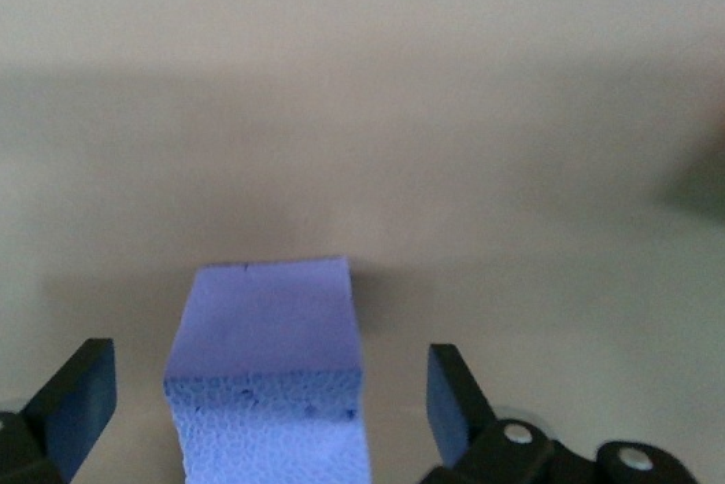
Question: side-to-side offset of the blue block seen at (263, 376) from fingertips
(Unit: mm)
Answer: 2 millimetres to the left

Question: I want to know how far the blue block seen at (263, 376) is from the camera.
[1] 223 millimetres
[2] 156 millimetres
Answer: [2]

